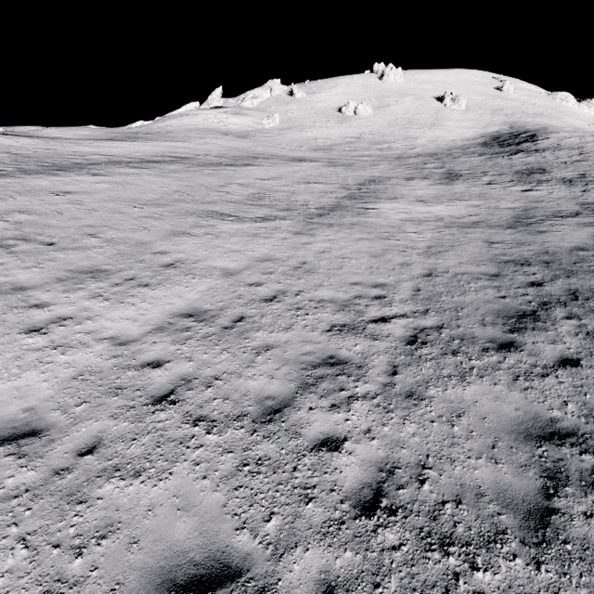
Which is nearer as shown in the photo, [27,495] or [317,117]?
[27,495]

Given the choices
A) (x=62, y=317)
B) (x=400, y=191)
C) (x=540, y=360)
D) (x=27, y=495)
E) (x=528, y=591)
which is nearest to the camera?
(x=528, y=591)

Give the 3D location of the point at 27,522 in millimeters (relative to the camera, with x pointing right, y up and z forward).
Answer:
(-3621, -3022, 3988)

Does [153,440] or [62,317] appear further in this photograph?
[62,317]

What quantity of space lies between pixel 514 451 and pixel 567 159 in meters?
40.2

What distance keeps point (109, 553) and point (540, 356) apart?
872 cm

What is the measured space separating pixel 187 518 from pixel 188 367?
3.00 m

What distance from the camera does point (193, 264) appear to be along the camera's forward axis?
10602mm

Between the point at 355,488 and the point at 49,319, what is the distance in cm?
813

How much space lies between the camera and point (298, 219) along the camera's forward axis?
1566cm

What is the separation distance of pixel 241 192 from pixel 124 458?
56.4ft

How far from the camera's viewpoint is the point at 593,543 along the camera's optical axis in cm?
380

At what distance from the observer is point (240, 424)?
5336 millimetres

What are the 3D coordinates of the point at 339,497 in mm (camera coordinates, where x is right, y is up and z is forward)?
(619, -2933, 4355)

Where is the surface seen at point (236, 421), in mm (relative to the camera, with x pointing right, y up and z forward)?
(-1102, -2262, 5383)

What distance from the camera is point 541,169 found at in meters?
28.1

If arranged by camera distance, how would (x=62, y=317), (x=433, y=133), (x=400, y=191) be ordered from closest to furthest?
(x=62, y=317) < (x=400, y=191) < (x=433, y=133)

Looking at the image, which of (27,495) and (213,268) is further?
(213,268)

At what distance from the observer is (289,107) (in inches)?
2945

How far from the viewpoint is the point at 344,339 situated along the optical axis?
7.48m

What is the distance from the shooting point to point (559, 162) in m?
30.1

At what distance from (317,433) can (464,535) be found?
237 cm

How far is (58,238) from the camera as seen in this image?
1126 centimetres
